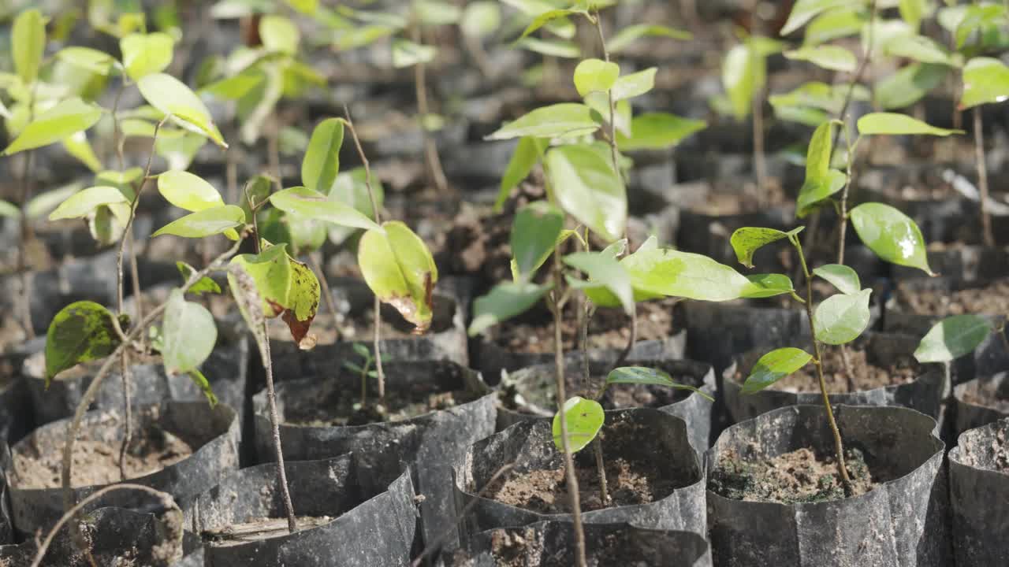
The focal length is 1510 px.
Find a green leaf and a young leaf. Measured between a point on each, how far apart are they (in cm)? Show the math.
Green leaf: at (400, 270), depth ≈ 62.6 cm
Young leaf: at (649, 379), depth ≈ 65.7 cm
Difference in the image plane ≈ 11.6 cm
Depth difference = 65.7 − 62.6 = 3.1 cm
Straight-line distance = √(difference in the image plane² + depth difference²) = √(11.6² + 3.1²) = 12.0 cm
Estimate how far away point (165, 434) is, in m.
0.80
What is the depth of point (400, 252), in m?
0.63
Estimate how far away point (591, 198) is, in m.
0.54
